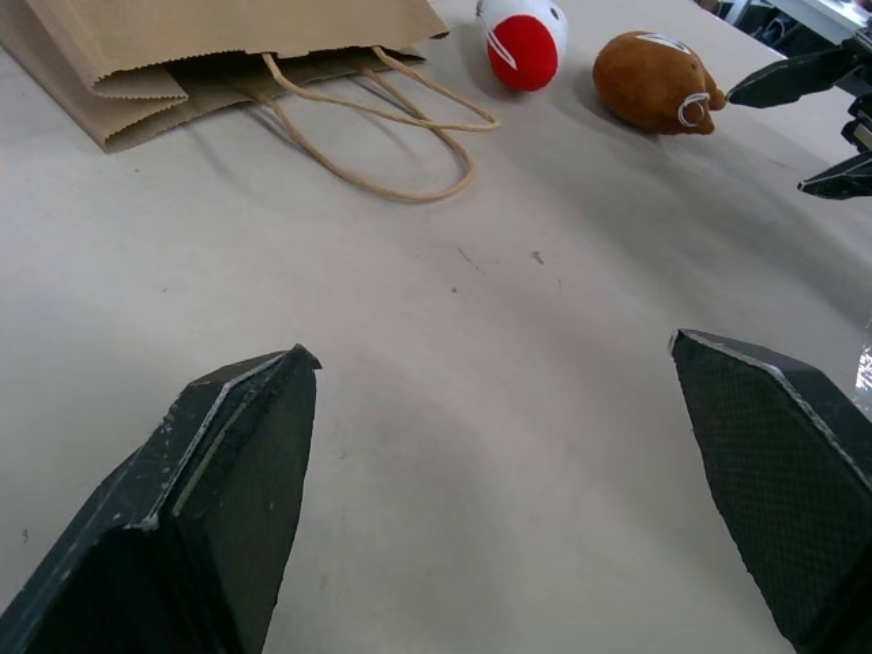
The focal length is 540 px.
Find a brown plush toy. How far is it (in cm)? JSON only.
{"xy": [651, 81], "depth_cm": 32.1}
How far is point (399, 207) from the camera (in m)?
0.224
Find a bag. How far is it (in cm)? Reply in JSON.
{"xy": [134, 68], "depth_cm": 19.0}
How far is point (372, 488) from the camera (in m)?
0.145
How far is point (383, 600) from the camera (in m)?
0.128
